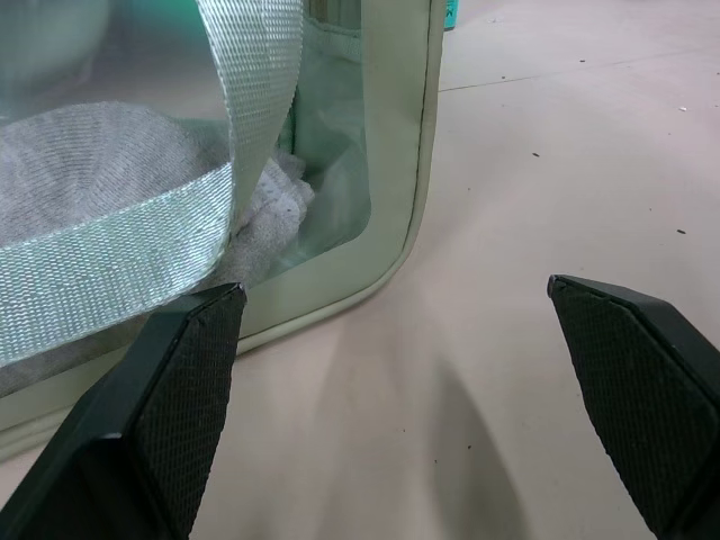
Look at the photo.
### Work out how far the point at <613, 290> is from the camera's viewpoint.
8.5 cm

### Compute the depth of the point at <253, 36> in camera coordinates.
8.3 cm

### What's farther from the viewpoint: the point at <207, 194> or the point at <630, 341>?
the point at <207, 194>

